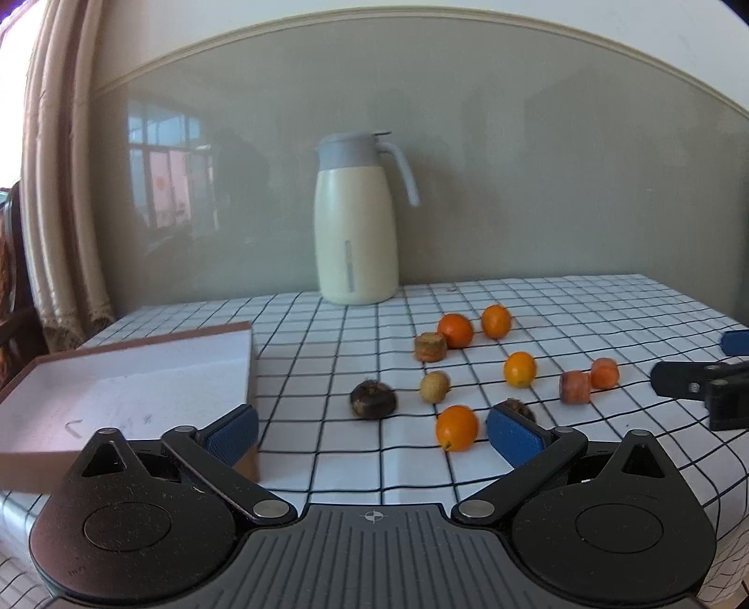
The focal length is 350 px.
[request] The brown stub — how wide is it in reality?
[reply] 3.6 centimetres
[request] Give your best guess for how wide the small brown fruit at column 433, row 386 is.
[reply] 2.7 centimetres
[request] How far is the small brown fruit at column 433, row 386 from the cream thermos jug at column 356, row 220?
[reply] 31.0 centimetres
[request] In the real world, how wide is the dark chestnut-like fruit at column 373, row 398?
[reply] 3.9 centimetres
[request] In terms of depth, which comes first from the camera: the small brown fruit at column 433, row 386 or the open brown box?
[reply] the small brown fruit
